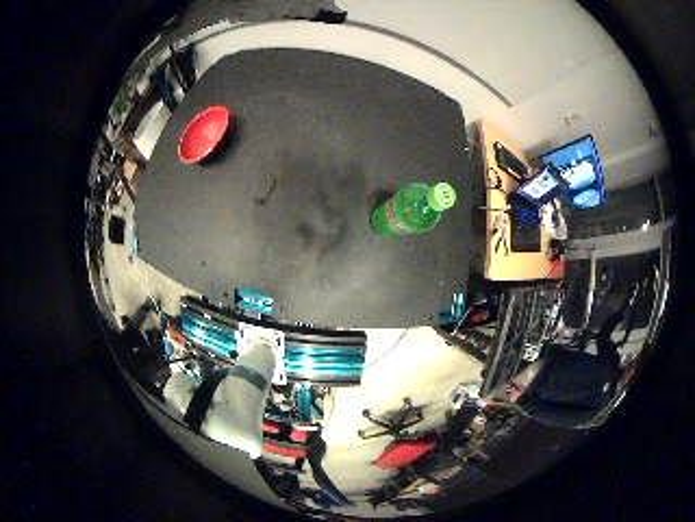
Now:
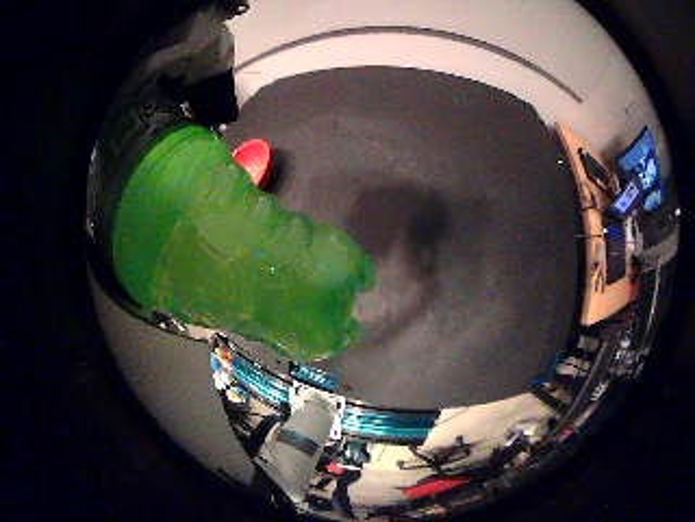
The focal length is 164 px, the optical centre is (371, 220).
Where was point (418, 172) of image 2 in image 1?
[341, 143]
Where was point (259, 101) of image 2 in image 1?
[219, 71]
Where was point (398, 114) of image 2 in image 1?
[336, 96]
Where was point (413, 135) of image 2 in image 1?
[344, 115]
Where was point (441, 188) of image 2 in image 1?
[358, 155]
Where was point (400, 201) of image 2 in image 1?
[325, 162]
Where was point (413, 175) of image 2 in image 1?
[338, 144]
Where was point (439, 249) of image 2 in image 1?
[351, 196]
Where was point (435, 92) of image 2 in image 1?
[372, 81]
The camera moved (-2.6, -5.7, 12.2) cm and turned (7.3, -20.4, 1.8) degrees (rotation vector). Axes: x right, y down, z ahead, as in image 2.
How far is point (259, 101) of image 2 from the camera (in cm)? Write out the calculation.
Match in image 1: (219, 71)
Lens distortion: too large to triangulate
Depth ≈ 50.4 cm
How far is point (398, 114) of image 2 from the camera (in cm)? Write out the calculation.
Match in image 1: (336, 96)
Lens distortion: too large to triangulate
Depth ≈ 38.8 cm
